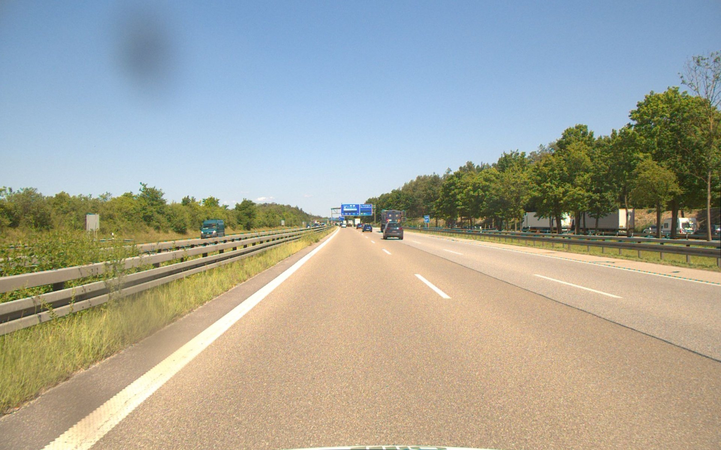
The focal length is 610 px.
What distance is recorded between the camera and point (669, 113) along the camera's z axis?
47.5 metres

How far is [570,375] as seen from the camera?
240 inches

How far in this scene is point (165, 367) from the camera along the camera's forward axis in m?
6.31

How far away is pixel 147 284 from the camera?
10.2m

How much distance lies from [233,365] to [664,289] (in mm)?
11236

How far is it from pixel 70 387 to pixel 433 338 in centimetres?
433

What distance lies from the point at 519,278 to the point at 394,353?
33.7ft

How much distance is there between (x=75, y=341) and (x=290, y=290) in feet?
24.2

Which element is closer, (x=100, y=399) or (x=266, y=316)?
(x=100, y=399)

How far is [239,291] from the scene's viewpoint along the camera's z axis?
13.3 m

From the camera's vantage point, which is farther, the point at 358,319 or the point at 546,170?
the point at 546,170

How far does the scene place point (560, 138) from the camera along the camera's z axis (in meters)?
70.3

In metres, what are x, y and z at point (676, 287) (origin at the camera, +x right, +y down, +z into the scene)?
(7.37, 1.50, 14.38)

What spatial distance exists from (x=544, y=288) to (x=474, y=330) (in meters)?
6.17

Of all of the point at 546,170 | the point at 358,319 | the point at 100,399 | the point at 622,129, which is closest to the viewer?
the point at 100,399

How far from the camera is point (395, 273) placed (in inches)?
719

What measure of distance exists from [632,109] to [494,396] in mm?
49929

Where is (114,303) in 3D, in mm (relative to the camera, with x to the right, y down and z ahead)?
(-3584, 1114, 8636)

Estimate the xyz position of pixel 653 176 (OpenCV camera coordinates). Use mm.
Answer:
(20052, -2991, 42314)

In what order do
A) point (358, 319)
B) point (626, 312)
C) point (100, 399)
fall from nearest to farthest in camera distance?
point (100, 399) < point (358, 319) < point (626, 312)

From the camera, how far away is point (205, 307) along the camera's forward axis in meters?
10.8

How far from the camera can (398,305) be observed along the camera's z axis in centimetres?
1113
